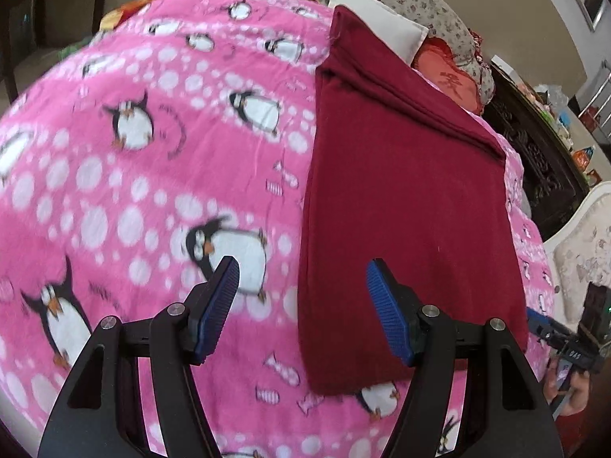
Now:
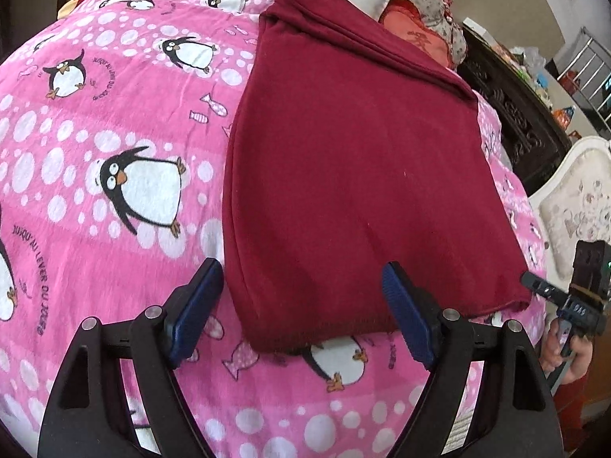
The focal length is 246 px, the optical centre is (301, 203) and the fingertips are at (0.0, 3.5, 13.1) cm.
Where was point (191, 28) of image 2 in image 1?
[255, 80]
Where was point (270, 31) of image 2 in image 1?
[327, 88]
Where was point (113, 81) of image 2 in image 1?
[185, 137]
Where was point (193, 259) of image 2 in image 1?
[277, 321]
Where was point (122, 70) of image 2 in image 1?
[193, 124]
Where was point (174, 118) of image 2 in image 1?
[252, 187]
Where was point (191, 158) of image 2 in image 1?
[272, 231]
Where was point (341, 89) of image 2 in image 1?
[391, 157]
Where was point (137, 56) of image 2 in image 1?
[206, 109]
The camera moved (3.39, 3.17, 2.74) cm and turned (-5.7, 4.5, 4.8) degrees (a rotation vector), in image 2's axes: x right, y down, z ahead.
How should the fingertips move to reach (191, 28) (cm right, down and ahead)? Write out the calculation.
Same point in image 1: (255, 80)
Lens distortion: too large to triangulate
Estimated depth ≈ 18.3 cm
Right of the camera ≈ -11.1 cm
Down from the camera ≈ -17.5 cm
From the fingertips = (right, down, depth) - fingertips = (-11.1, -17.5, 18.3) - (0.0, 3.5, 13.1) = (-11.1, -21.0, 5.2) cm
Between the fingers? no
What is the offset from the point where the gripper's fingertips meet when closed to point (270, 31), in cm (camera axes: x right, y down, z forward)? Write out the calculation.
Same point in image 1: (327, 88)
Lens distortion: too large to triangulate
Estimated depth ≈ 22.9 cm
Right of the camera ≈ -3.5 cm
Down from the camera ≈ -19.6 cm
From the fingertips = (right, down, depth) - fingertips = (-3.5, -19.6, 22.9) - (0.0, 3.5, 13.1) = (-3.5, -23.1, 9.8) cm
Between the fingers? no
